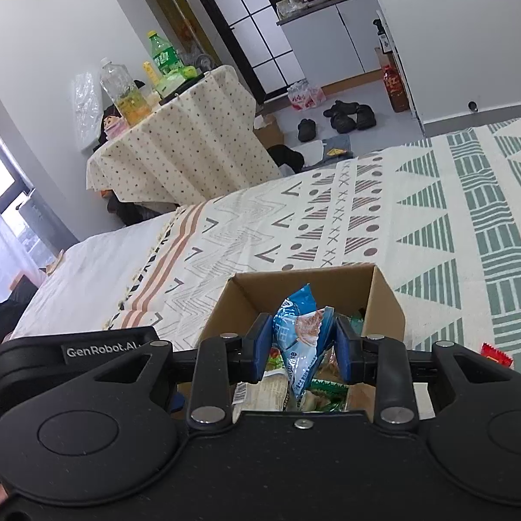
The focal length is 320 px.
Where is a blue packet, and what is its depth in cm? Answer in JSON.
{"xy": [300, 327], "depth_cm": 13.2}
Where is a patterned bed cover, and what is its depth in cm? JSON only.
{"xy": [482, 226], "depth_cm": 34.6}
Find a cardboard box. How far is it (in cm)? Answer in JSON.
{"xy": [269, 134], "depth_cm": 198.6}
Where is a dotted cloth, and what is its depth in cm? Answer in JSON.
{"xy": [197, 150], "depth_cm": 83.9}
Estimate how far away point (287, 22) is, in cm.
213.8
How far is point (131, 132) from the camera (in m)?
0.722
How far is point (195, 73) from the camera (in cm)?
82.0
